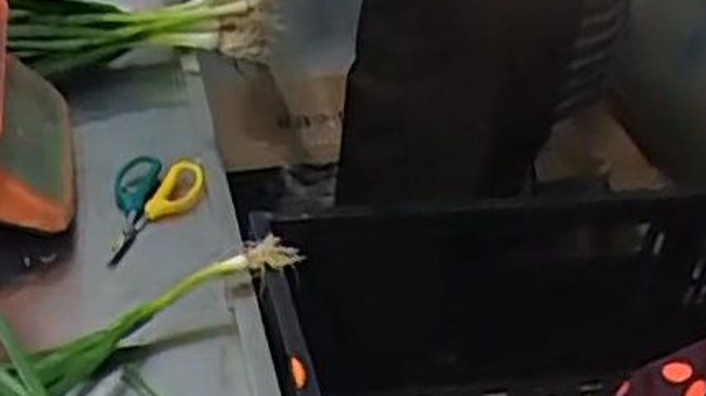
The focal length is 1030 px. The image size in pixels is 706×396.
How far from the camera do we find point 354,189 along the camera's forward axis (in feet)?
4.430

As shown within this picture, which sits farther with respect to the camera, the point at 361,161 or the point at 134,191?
the point at 361,161

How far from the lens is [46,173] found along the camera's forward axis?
0.903 m

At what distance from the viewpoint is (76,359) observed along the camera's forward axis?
0.738 meters

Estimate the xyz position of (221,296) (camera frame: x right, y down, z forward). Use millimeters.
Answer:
(-106, 80, 827)

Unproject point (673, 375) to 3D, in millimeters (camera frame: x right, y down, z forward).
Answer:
(111, 62, 371)

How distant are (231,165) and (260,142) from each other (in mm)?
63

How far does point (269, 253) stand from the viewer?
814 millimetres

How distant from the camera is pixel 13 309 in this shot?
0.792 metres

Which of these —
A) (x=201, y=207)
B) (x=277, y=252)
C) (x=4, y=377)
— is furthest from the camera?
(x=201, y=207)

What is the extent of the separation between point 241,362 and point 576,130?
883mm

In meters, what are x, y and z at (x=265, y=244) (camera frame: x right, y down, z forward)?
(-0.069, 0.037, 0.819)

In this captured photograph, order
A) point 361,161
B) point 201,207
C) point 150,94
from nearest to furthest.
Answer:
point 201,207
point 150,94
point 361,161

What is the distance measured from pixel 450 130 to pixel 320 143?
0.501 metres

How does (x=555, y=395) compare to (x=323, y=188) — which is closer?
(x=555, y=395)

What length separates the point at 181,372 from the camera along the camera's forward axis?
79.0 centimetres

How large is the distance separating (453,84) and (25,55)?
0.523m

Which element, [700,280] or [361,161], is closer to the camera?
[700,280]

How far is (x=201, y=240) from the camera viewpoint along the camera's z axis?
92.7cm

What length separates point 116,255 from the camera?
34.32 inches

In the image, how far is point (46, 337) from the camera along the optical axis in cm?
78.8

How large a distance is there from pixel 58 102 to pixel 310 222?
1.070 feet

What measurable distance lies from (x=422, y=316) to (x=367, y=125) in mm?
424
